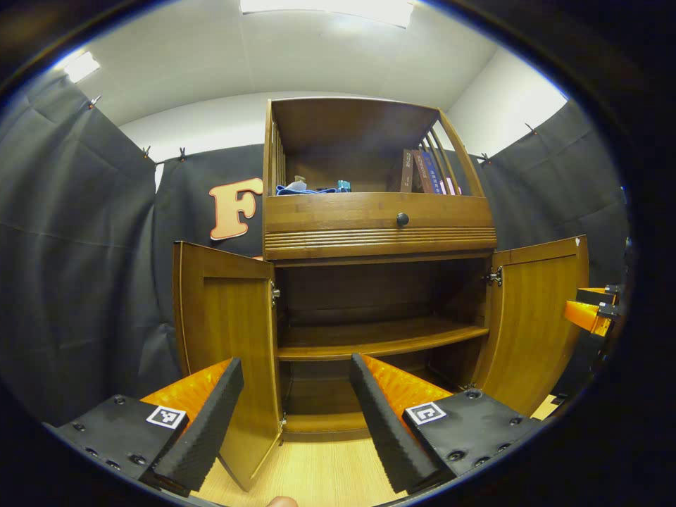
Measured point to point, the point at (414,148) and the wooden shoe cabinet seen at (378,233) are 616 millimeters apart.
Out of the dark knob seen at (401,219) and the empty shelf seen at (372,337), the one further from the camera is the empty shelf.
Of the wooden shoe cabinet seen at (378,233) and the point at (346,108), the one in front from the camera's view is the wooden shoe cabinet seen at (378,233).
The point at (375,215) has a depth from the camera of 437 millimeters.
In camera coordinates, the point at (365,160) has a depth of 830 millimeters.
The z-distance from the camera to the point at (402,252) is 428 millimeters.
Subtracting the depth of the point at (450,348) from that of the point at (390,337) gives -115 millimeters.
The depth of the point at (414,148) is 791 millimeters.
